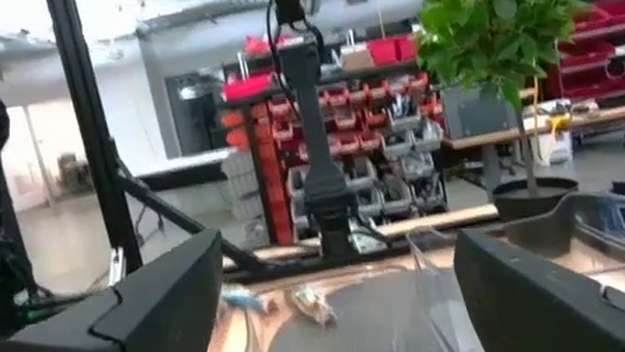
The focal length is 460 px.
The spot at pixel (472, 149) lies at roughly 2.498 m from the camera.
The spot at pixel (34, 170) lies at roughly 4.357 m from the camera.
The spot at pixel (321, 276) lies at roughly 0.757 m from the camera.
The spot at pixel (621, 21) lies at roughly 4.647 m from the camera.
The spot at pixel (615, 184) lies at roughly 2.991 m from the camera.
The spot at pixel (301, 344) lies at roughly 0.559 m from the camera.
